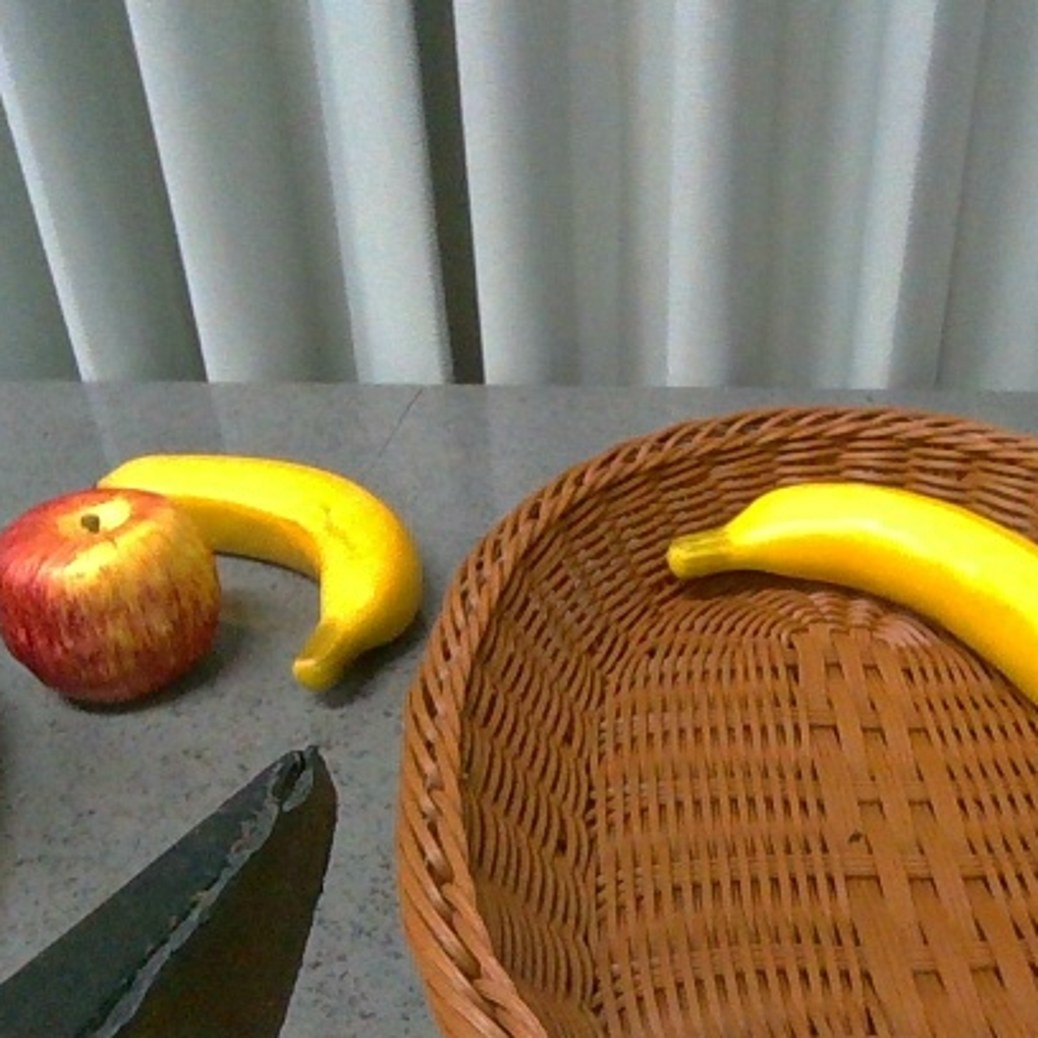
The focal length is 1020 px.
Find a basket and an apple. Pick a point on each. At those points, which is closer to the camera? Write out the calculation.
Basket: at (756, 866), depth ≈ 27.9 cm
Apple: at (105, 586), depth ≈ 32.7 cm
Compare the depths: 27.9 < 32.7
Closer to the camera: basket
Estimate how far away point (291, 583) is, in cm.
42.2
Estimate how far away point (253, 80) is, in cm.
56.4
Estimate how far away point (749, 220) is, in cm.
59.8
